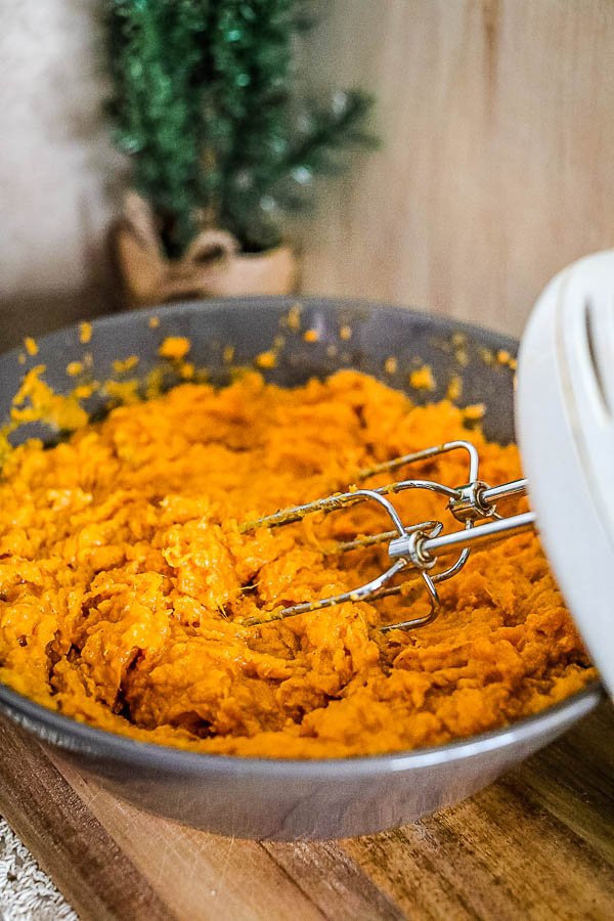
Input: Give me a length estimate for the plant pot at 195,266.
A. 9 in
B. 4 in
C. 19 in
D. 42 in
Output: B
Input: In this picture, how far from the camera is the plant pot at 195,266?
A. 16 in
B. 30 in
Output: B
